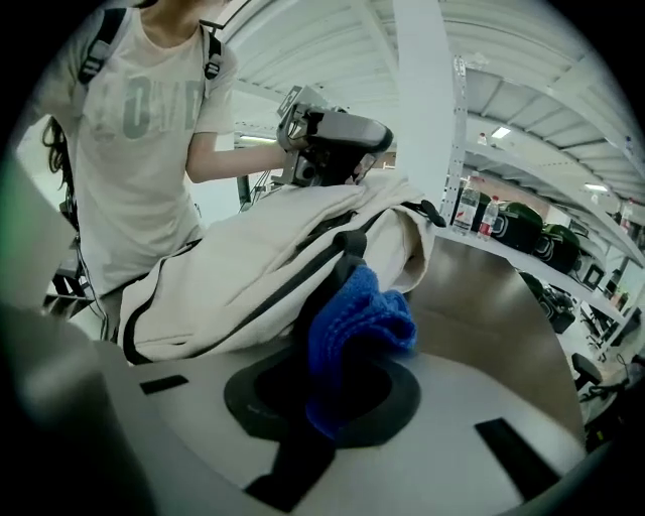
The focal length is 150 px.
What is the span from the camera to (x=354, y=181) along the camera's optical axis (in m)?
0.179

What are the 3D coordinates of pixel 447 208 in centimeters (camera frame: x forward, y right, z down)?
(53.5, 52.3, -22.0)

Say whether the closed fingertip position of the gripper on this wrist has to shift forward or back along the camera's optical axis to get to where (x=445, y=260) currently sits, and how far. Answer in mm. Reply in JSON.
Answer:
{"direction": "forward", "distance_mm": 225}

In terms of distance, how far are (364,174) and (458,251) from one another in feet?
1.343

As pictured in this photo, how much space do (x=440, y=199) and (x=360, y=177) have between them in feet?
1.777

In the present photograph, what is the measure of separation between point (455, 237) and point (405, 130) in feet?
1.716

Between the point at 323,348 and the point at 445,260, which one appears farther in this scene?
the point at 445,260

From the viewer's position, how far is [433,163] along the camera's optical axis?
45.8 cm

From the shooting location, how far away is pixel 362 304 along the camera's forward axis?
7.8cm

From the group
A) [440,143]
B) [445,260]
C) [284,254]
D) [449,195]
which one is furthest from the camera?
[449,195]

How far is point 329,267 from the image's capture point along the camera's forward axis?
3.93 inches

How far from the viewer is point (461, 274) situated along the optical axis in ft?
0.911

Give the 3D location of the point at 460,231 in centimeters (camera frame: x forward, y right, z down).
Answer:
(59.9, 65.5, -13.6)

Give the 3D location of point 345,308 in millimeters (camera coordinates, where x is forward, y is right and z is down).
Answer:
(77, 10, 26)

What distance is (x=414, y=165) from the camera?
501mm

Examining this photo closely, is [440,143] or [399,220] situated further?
[440,143]

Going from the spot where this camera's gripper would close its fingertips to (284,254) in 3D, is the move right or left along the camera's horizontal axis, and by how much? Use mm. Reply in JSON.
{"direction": "left", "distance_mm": 24}

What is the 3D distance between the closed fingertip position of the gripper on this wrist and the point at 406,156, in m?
0.691

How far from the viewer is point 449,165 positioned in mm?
432

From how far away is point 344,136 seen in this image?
12.3cm

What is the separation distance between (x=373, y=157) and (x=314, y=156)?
0.279 feet

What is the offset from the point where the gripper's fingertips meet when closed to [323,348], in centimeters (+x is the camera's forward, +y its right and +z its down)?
(-3.2, 0.5, -0.5)

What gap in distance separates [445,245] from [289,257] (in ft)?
1.645

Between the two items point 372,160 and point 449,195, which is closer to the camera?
point 372,160

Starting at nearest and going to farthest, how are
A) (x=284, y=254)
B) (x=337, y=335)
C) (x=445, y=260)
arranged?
(x=337, y=335) → (x=284, y=254) → (x=445, y=260)

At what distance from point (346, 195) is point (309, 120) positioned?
11.0 cm

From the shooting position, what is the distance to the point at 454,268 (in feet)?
0.978
